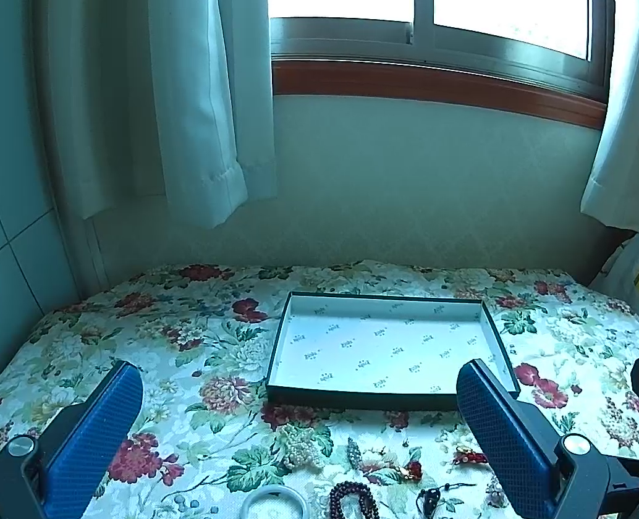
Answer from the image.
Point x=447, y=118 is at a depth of 29.0 inches.
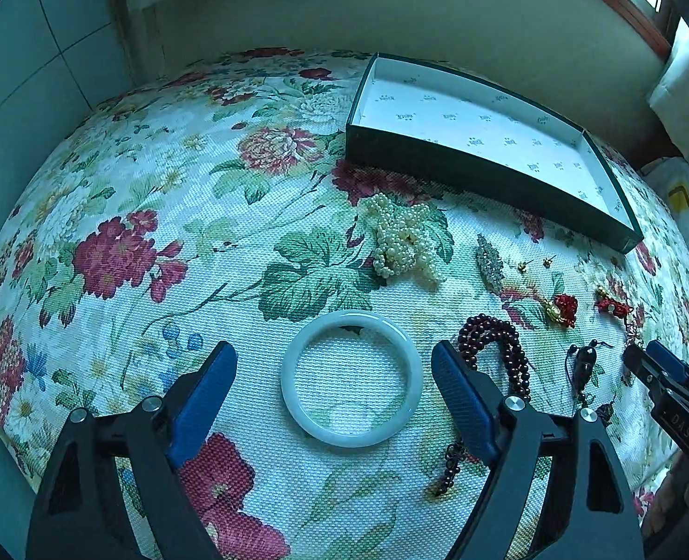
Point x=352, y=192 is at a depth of 7.9 inches.
